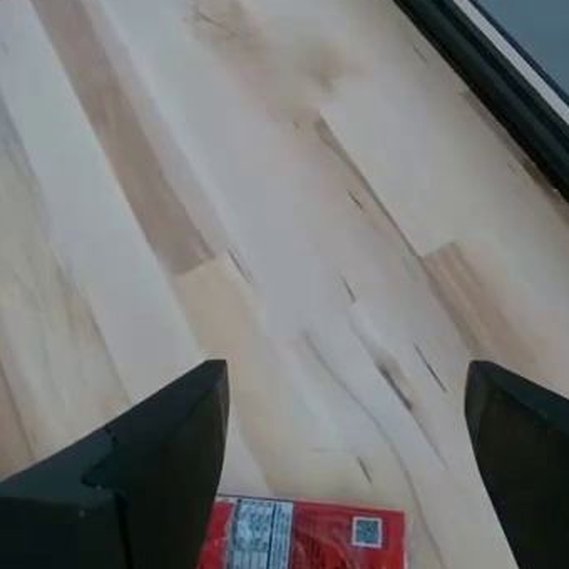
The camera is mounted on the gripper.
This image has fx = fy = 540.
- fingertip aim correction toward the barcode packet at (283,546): left 2 cm, then down 14 cm
